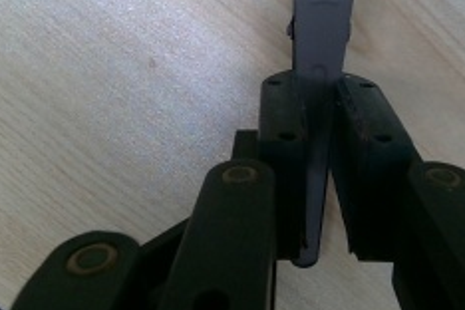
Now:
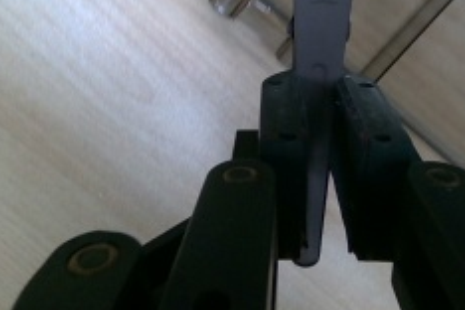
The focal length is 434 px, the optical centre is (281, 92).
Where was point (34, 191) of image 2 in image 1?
[59, 60]
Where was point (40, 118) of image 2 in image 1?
out of view
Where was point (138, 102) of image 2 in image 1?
out of view
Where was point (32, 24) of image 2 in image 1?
out of view
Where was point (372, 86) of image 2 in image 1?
on the gripper
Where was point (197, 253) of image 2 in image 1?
on the gripper
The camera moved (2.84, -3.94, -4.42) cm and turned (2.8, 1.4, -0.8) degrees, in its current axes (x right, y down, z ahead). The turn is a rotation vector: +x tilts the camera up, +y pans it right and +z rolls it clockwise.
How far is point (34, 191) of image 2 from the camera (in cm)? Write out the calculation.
Same point in image 1: (59, 60)
Lens distortion: small
With the camera's turn undone = (59, 60) rotated by (-2.8, -1.4, 0.8) degrees = (46, 78)
Shift in y = 78 - 191 = -113 px
Pixels from centre = 78 - 92 = -14 px
Depth = (focal length · move down - pixels from centre · move ahead) / shift = (434 · (-3.94) - (-14) · (-4.42)) / (-113) = (-1709.96 - 61.88) / (-113) = -1771.84 / (-113) = 15.7 cm
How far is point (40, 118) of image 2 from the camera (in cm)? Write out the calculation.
Same point in image 1: out of view, so can't triangulate
Depth ≈ 14.9 cm
